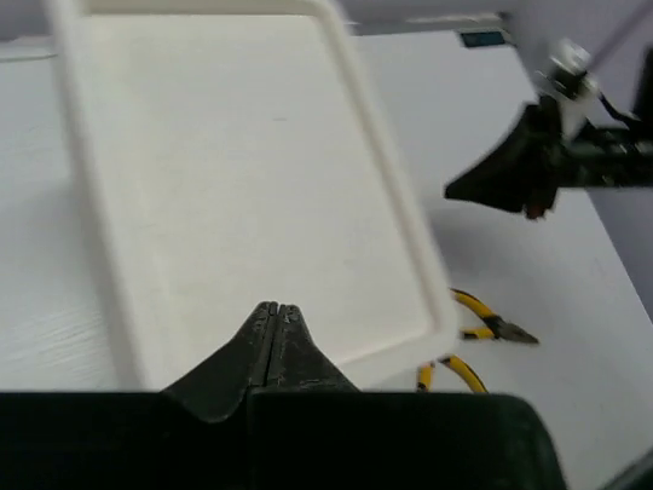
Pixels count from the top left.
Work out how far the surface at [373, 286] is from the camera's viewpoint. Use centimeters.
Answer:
Roughly 29.5 cm.
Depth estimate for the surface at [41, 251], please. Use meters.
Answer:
Roughly 0.440 m.
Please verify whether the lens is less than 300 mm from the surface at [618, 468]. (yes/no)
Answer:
No.
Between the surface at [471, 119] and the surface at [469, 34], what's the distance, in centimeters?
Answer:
Roughly 17.6 cm.
